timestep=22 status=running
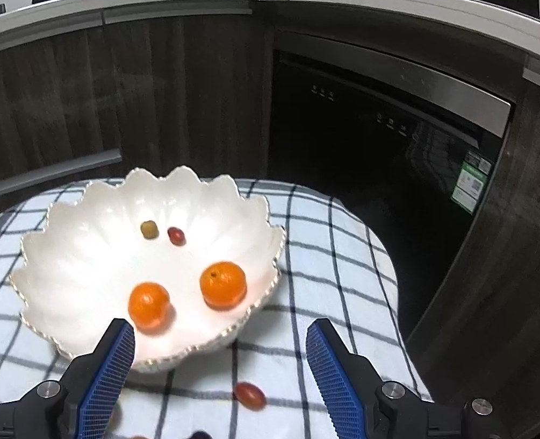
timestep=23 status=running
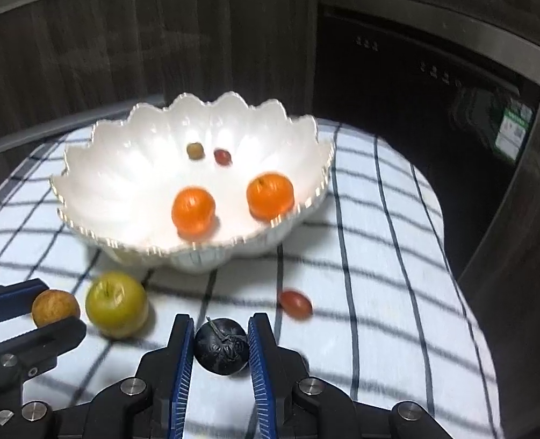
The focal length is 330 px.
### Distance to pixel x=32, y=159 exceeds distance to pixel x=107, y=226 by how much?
11.1 cm.

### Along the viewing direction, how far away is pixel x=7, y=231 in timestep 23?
29.6 cm.

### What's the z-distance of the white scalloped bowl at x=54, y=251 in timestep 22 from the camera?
32.0 cm.

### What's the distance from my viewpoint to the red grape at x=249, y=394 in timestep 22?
24.0 cm.

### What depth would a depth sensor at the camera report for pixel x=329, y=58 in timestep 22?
60.0 cm.

